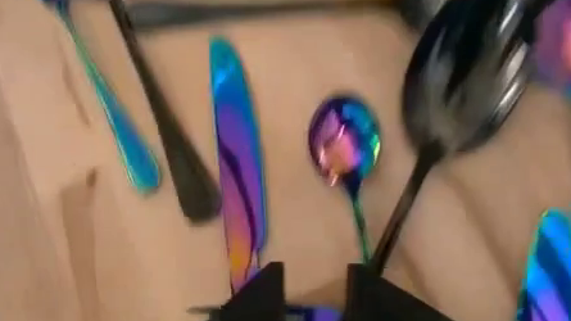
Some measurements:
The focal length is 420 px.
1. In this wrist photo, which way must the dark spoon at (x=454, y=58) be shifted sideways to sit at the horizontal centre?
left
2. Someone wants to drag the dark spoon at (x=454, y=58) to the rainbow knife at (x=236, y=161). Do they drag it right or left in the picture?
left
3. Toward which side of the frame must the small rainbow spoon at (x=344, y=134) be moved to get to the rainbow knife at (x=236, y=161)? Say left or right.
left
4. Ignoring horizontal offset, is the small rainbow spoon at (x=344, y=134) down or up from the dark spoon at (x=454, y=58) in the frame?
down
